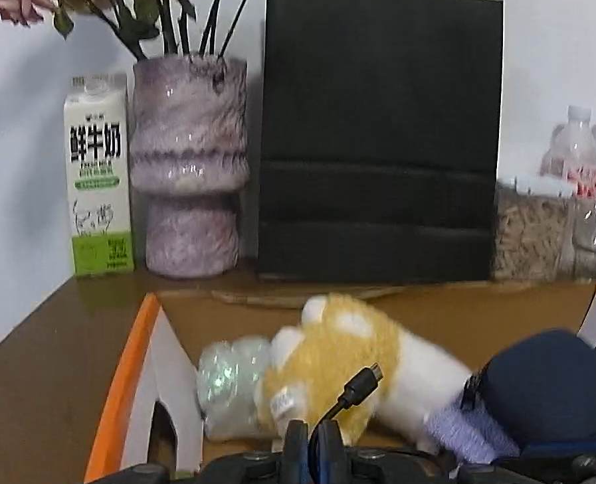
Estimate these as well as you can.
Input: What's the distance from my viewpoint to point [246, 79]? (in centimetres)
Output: 54.0 centimetres
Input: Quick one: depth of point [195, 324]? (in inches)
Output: 11.8 inches
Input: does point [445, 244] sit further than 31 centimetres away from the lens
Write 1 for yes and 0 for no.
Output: 1
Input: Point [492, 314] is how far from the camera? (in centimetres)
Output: 32.6 centimetres
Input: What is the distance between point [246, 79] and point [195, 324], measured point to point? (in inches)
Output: 13.2 inches
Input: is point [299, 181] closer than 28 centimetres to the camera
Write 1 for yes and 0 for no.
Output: 0
